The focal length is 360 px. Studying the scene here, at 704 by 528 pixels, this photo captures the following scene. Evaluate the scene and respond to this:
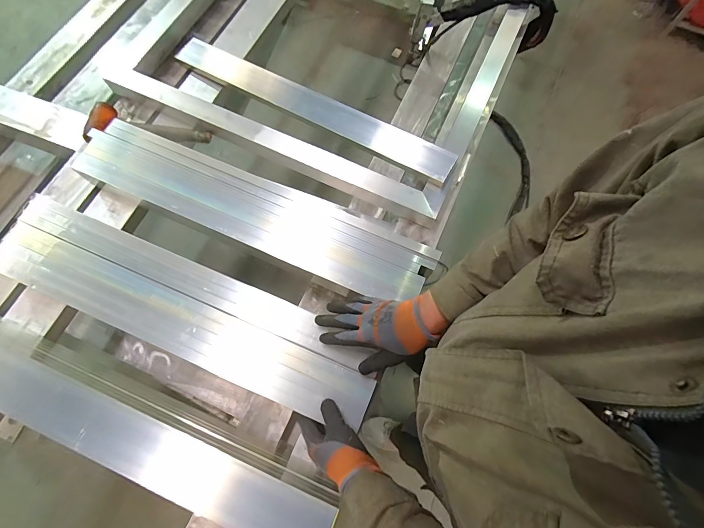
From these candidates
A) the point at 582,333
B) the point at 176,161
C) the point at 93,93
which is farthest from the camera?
the point at 93,93

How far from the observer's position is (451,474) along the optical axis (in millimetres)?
350

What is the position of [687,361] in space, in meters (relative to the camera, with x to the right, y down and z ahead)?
(0.177, 0.051, 0.188)

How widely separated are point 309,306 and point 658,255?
0.730 metres

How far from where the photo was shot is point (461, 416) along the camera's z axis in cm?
34.2

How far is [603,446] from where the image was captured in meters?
0.185

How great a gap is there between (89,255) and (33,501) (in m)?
1.145

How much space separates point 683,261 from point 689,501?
13.2 cm

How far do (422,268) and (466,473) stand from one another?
0.415 metres

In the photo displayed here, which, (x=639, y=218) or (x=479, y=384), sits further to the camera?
(x=479, y=384)

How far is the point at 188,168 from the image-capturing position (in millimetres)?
751

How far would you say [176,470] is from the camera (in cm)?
50.4

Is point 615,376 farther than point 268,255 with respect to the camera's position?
No

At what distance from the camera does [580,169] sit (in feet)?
1.282

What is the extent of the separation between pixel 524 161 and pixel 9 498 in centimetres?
243.1

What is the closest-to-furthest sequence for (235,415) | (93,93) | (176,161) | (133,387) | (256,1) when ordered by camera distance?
(133,387)
(176,161)
(235,415)
(256,1)
(93,93)

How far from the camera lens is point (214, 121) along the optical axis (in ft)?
2.724

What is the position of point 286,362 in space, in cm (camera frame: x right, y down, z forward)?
(-11.6, 17.4, 63.1)

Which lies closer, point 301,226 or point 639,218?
point 639,218

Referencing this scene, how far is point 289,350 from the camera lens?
0.637m

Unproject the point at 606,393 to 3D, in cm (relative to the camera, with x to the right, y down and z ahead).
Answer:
(15.8, 8.1, 22.2)

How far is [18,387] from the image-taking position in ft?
1.748

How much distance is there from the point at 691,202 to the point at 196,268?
686 millimetres
